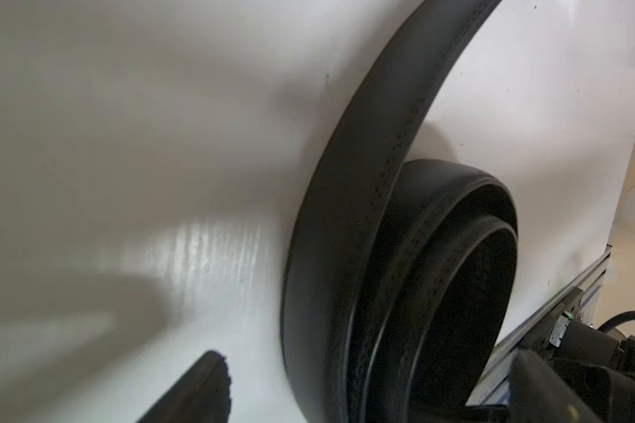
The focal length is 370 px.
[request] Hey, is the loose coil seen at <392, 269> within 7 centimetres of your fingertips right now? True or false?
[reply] true
